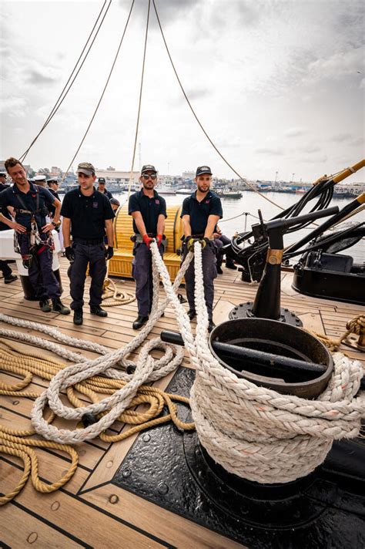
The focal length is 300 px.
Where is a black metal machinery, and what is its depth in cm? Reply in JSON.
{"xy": [274, 270], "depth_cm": 223.0}
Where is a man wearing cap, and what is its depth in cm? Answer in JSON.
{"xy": [202, 232], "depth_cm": 329.1}
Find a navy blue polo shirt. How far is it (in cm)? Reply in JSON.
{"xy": [87, 213], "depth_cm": 325.8}
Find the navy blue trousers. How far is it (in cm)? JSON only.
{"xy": [205, 277], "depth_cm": 326.3}
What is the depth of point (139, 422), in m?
2.043
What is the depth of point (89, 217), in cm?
326.9
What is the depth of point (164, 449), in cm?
187.5
